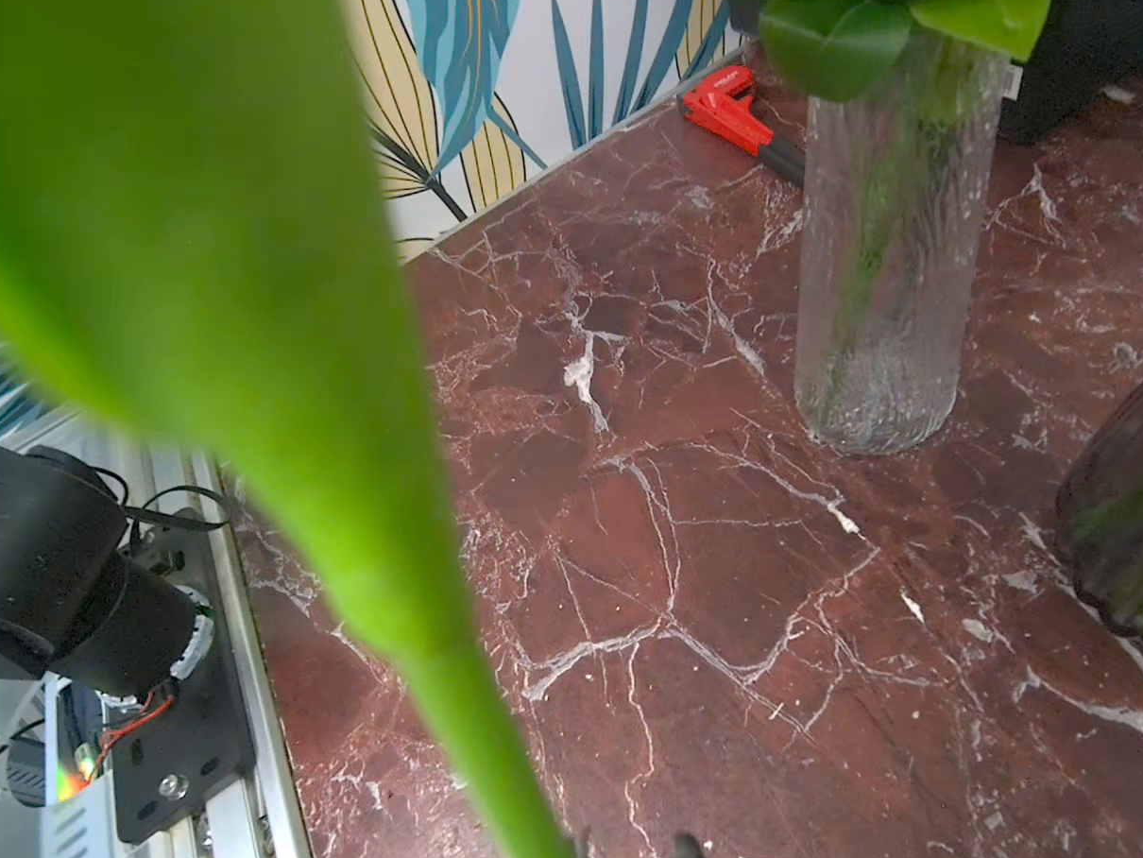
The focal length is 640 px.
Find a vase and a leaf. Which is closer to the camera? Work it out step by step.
Vase: at (899, 147), depth ≈ 22.9 cm
Leaf: at (837, 42), depth ≈ 19.3 cm
Comparison: 19.3 < 22.9
Closer: leaf
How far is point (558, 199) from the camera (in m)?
0.555
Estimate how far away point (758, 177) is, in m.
0.502
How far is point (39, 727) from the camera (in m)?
0.384
